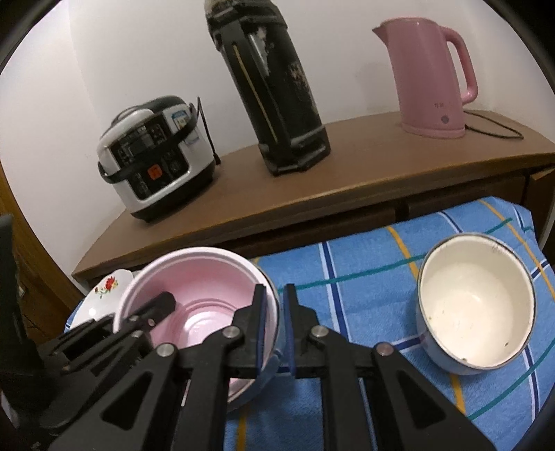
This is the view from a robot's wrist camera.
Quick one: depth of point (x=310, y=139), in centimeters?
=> I'd estimate 27.4 centimeters.
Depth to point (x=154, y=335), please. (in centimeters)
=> 14.3 centimeters.
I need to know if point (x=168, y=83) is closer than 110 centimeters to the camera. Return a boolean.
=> true
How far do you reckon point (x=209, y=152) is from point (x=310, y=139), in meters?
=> The distance is about 0.207 meters.
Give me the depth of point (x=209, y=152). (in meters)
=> Point (x=209, y=152) sits about 0.380 meters away.
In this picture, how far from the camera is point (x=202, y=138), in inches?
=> About 14.0 inches from the camera.
